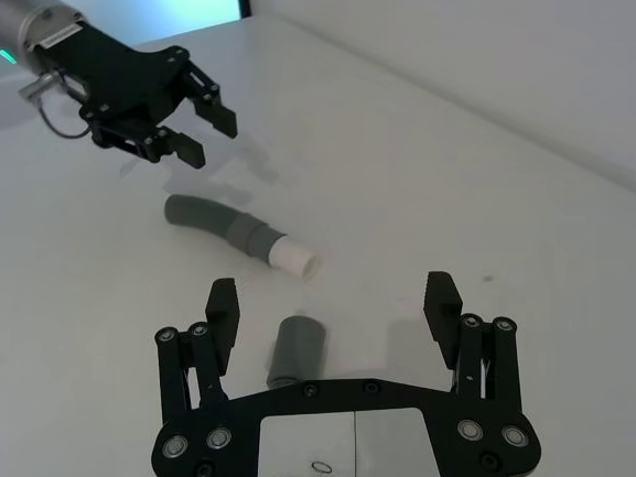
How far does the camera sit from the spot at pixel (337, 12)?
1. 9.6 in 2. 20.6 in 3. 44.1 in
2.

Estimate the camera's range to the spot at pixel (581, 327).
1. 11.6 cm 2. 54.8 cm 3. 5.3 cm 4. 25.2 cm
4.

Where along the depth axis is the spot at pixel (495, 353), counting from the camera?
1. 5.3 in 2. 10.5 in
1.

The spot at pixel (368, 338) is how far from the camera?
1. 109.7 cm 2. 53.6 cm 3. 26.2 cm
3.

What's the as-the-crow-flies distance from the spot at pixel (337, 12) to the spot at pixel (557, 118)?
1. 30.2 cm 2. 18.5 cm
1.

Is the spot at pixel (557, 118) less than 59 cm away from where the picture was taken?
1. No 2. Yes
2.

